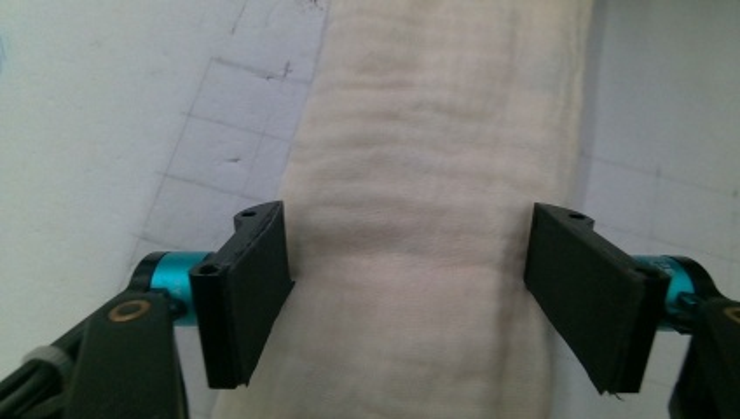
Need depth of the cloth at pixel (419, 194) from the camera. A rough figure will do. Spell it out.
Ninety-one millimetres.
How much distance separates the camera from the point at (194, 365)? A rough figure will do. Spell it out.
Ninety-four millimetres.
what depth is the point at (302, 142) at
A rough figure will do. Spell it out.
One hundred five millimetres.
